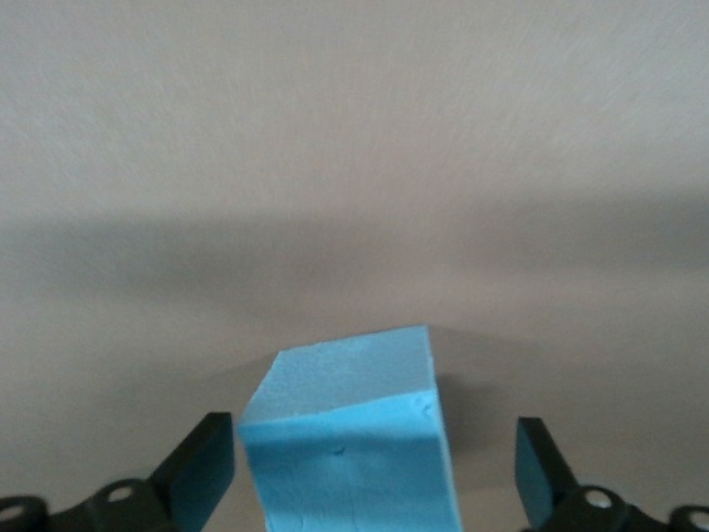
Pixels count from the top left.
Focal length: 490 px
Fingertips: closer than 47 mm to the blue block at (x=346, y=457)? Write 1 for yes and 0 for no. 1
